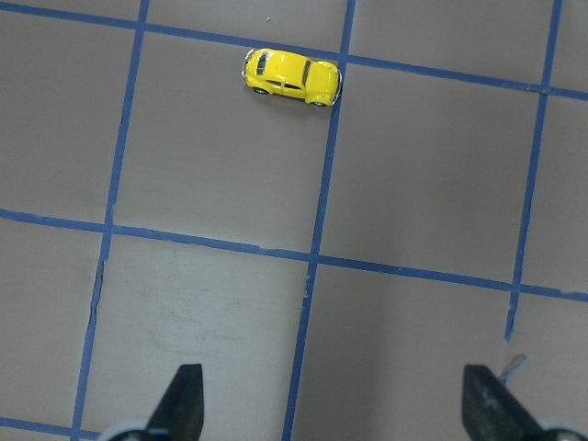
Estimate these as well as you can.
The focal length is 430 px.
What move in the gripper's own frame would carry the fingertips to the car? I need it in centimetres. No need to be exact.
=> left 4cm; up 18cm; forward 32cm
